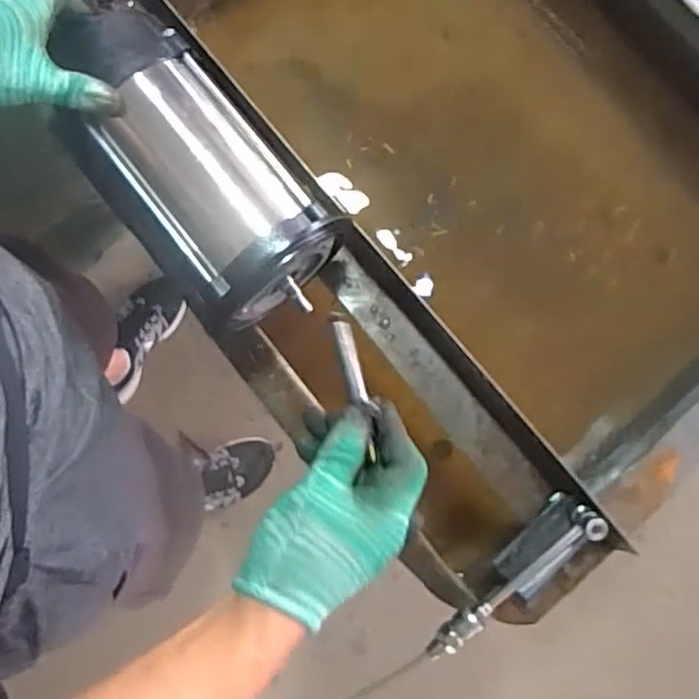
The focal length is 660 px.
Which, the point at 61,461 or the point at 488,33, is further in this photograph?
the point at 488,33

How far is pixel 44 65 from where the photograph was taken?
1.458ft

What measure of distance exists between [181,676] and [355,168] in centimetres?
58.4

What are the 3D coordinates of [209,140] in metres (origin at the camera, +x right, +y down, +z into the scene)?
(-0.108, -0.163, 0.493)

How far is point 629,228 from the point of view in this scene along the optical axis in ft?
2.602

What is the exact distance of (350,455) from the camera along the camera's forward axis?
433mm

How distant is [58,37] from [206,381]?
3.001ft

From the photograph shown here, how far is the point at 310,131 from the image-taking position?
31.21 inches

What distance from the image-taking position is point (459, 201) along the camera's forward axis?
797mm

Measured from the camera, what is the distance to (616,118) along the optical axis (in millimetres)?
769

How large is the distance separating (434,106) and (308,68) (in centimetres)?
16.3

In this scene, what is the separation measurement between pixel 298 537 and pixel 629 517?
1.067 ft

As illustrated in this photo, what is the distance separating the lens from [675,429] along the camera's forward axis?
59.4 centimetres

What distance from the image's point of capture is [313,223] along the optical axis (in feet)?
1.545

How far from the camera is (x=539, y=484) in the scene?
58.5 centimetres

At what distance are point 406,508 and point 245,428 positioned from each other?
0.914 meters

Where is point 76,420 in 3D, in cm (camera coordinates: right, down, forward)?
(-19.4, 4.7, 47.2)

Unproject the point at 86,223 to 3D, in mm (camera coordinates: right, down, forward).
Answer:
(-566, -276, 1389)

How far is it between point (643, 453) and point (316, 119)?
0.518m
